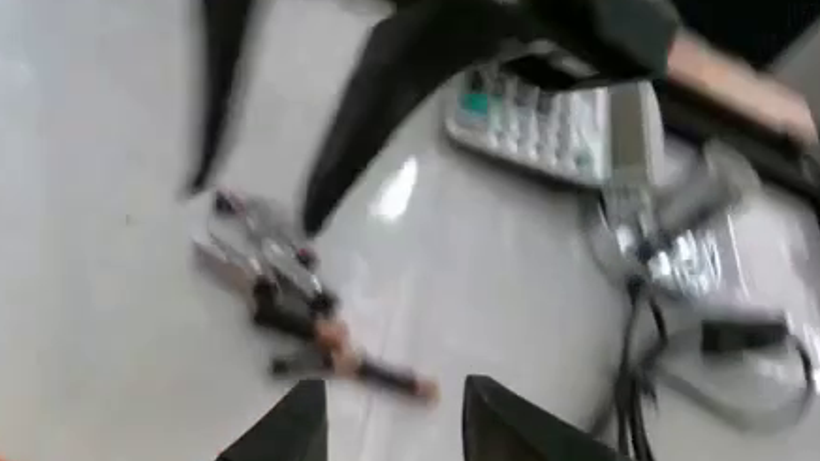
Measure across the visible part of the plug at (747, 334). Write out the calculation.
Actual span ~ 5.7 cm
Endpoints: (701, 338), (789, 331)
Span in pixels = sqrt((789 - 701)**2 + (338 - 331)**2) = 88 px
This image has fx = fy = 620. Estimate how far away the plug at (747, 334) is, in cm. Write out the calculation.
Depth = focal length * actual span / span in pixels = 620 * 5.7 / 88 = 40.2 cm
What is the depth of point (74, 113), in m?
0.332
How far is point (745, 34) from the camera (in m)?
2.555
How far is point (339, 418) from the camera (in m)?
0.286
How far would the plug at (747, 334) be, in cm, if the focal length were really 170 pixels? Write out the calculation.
Depth = focal length * actual span / span in pixels = 170 * 5.7 / 88 = 11.0 cm
